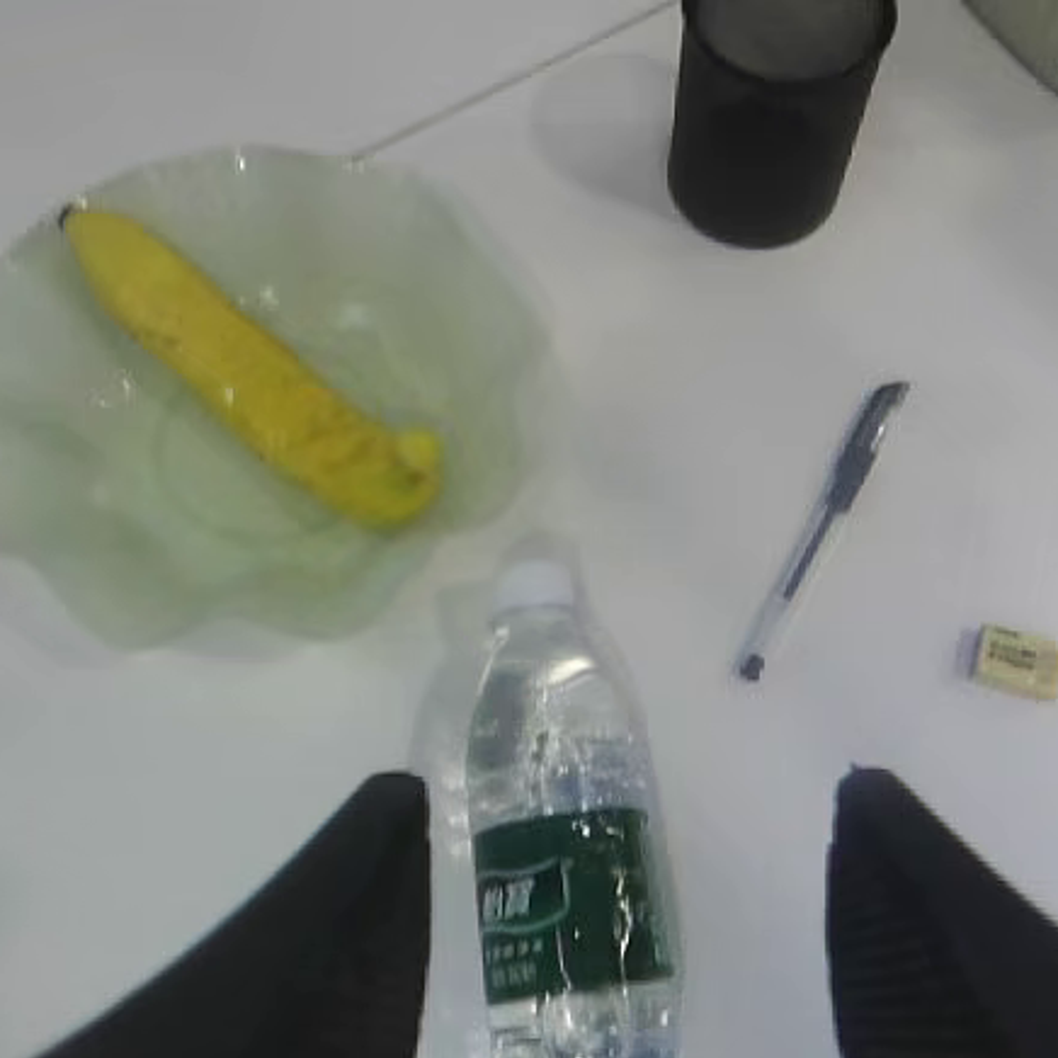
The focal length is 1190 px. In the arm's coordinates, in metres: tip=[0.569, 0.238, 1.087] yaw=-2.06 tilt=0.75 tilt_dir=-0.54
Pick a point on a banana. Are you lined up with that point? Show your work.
Banana: at (370, 471)
Where the gripper would land if it went straight down: (576, 963)
Gap right in the picture ≈ -0.078 m
Gap up in the picture ≈ 0.166 m
Picture right, in the arm's axes = (cos(yaw), sin(yaw)) = (cos(-2.06), sin(-2.06)) = (-0.470, -0.883)
Picture up, in the arm's axes = (-sin(yaw), cos(yaw)) = (0.883, -0.470)
Move = gap right · picture right + gap up · picture up = -0.078 · (-0.470, -0.883) + 0.166 · (0.883, -0.470) = (0.183, -0.009) m
Goal = tip + move = (0.569, 0.238) + (0.183, -0.009) = (0.752, 0.229) m
Length of the move = √(0.183² + (-0.009)²) = 0.183 m
Lined up (within 0.02 m)? 0.183 ≥ 0.02, so no
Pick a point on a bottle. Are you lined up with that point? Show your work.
Bottle: at (573, 903)
Where the gripper would land if it went straight down: (576, 963)
Gap right in the picture ≈ -0.001 m
Gap up in the picture ≈ 0.017 m
Picture right, in the arm's axes = (cos(yaw), sin(yaw)) = (cos(-2.06), sin(-2.06)) = (-0.470, -0.883)
Picture up, in the arm's axes = (-sin(yaw), cos(yaw)) = (0.883, -0.470)
Move = gap right · picture right + gap up · picture up = -0.001 · (-0.470, -0.883) + 0.017 · (0.883, -0.470) = (0.015, -0.007) m
Goal = tip + move = (0.569, 0.238) + (0.015, -0.007) = (0.584, 0.231) m
Length of the move = √(0.015² + (-0.007)²) = 0.017 m
Lined up (within 0.02 m)? 0.017 < 0.02, so yes
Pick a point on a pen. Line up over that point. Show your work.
Pen: at (860, 450)
Where the gripper would land if it went straight down: (576, 963)
Gap right in the picture ≈ 0.113 m
Gap up in the picture ≈ 0.204 m
Picture right, in the arm's axes = (cos(yaw), sin(yaw)) = (cos(-2.06), sin(-2.06)) = (-0.470, -0.883)
Picture up, in the arm's axes = (-sin(yaw), cos(yaw)) = (0.883, -0.470)
Move = gap right · picture right + gap up · picture up = 0.113 · (-0.470, -0.883) + 0.204 · (0.883, -0.470) = (0.127, -0.196) m
Goal = tip + move = (0.569, 0.238) + (0.127, -0.196) = (0.696, 0.042) m
Length of the move = √(0.127² + (-0.196)²) = 0.234 m
Already lined up (within 0.02 m)? 0.234 ≥ 0.02, so no
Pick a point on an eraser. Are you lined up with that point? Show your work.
Eraser: at (1022, 666)
Where the gripper would land if it went straight down: (576, 963)
Gap right in the picture ≈ 0.168 m
Gap up in the picture ≈ 0.111 m
Picture right, in the arm's axes = (cos(yaw), sin(yaw)) = (cos(-2.06), sin(-2.06)) = (-0.470, -0.883)
Picture up, in the arm's axes = (-sin(yaw), cos(yaw)) = (0.883, -0.470)
Move = gap right · picture right + gap up · picture up = 0.168 · (-0.470, -0.883) + 0.111 · (0.883, -0.470) = (0.019, -0.201) m
Goal = tip + move = (0.569, 0.238) + (0.019, -0.201) = (0.588, 0.037) m
Length of the move = √(0.019² + (-0.201)²) = 0.202 m
Lined up (within 0.02 m)? 0.202 ≥ 0.02, so no
